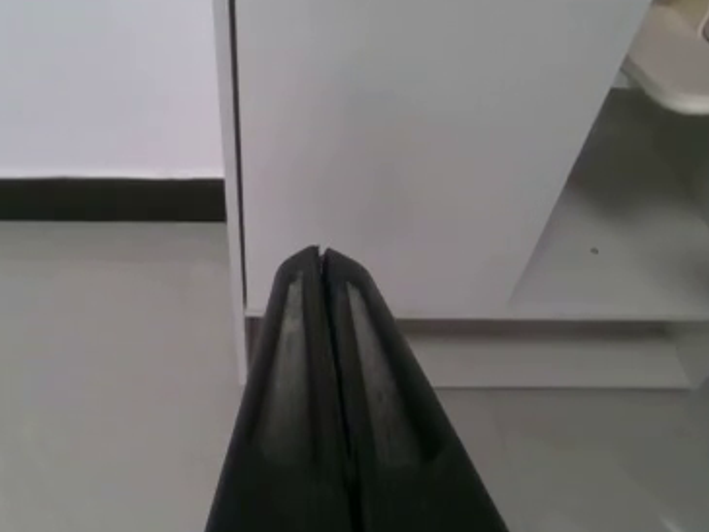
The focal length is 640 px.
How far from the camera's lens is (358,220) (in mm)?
452

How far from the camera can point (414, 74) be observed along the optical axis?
372 millimetres

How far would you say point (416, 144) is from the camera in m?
0.41

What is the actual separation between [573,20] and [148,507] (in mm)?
481

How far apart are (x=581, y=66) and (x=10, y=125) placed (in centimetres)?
54.5

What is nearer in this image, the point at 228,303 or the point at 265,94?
the point at 265,94

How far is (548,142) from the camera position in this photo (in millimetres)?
421

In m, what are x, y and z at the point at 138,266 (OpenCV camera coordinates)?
(-0.243, 0.001, 0.685)

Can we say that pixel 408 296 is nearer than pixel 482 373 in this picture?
Yes

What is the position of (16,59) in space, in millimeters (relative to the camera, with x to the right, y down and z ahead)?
(-326, -200, 578)

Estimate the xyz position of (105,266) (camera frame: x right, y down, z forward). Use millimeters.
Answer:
(-280, 0, 679)

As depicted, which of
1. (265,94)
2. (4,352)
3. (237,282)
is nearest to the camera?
(265,94)

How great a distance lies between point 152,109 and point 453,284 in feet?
1.16

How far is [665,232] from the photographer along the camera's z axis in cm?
62.2

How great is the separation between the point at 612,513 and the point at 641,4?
0.43 meters

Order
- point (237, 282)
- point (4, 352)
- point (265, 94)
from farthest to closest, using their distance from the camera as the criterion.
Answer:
point (4, 352) → point (237, 282) → point (265, 94)

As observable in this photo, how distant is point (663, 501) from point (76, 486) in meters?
0.53

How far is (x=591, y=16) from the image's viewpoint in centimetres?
36.0

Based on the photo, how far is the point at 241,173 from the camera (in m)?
0.41

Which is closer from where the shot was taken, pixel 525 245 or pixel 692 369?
pixel 525 245

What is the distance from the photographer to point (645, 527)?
582 mm

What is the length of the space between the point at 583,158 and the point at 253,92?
423 millimetres

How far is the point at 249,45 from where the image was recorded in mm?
344
